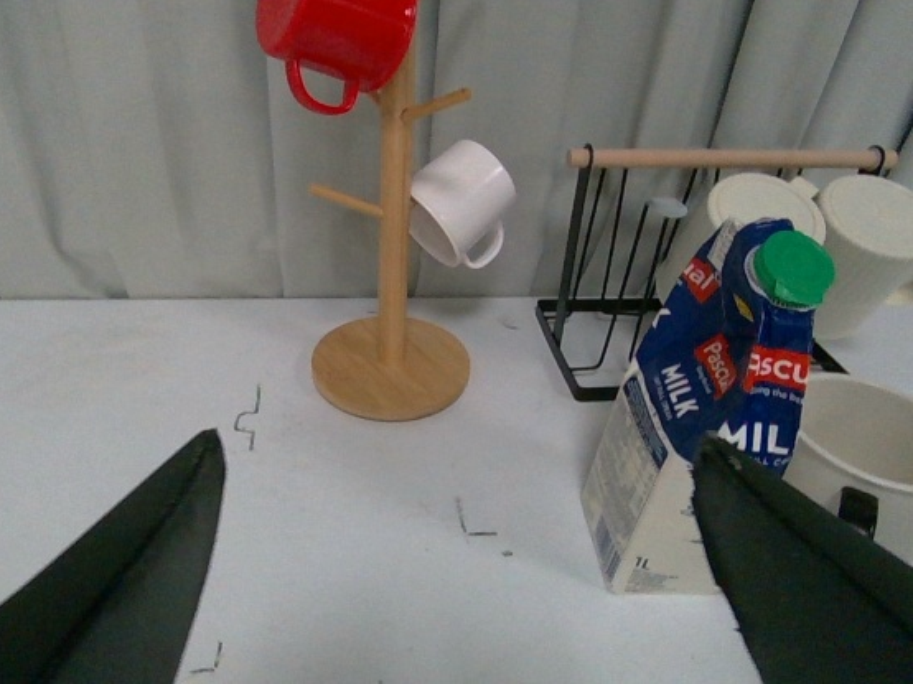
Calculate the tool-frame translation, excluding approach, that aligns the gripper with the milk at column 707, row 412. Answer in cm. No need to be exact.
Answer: 14 right and 13 down
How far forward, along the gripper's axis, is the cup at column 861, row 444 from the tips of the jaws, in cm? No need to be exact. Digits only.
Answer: 23
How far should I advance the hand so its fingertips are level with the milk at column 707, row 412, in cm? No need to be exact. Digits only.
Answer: 16
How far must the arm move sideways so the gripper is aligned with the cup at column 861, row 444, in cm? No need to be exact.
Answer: 29 right
